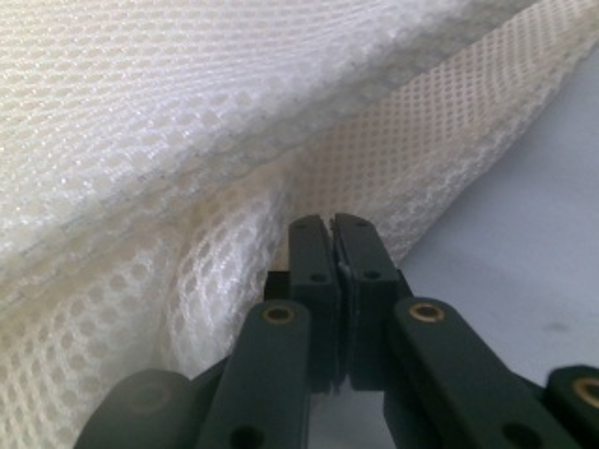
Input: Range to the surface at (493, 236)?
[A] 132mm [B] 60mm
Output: A
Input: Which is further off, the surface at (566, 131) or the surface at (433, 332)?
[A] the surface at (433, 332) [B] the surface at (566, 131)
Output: B
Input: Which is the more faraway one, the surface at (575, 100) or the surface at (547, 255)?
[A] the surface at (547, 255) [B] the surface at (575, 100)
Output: B
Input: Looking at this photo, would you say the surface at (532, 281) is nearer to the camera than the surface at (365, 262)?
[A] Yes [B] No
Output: B
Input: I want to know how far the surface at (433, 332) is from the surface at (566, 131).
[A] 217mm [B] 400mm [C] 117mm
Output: C
